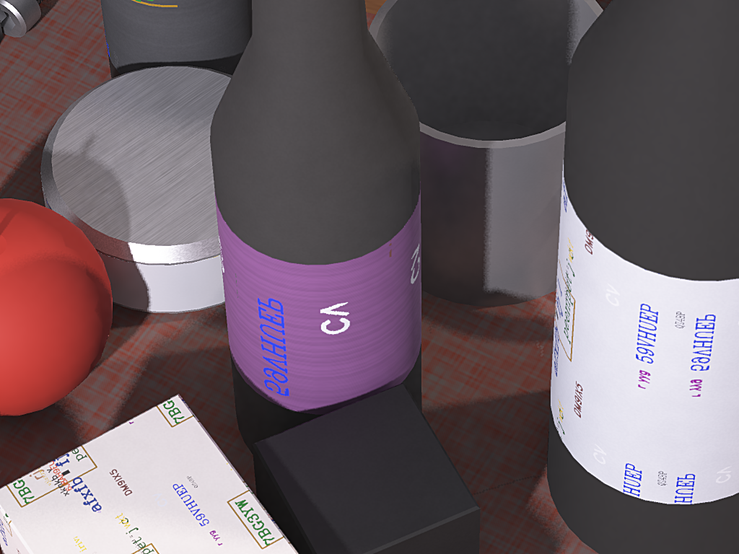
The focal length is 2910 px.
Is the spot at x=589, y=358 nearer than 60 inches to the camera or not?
yes

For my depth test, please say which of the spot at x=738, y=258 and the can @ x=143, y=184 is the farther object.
can @ x=143, y=184

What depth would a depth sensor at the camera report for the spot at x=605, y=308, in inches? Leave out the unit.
32

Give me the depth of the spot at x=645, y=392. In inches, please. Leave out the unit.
33

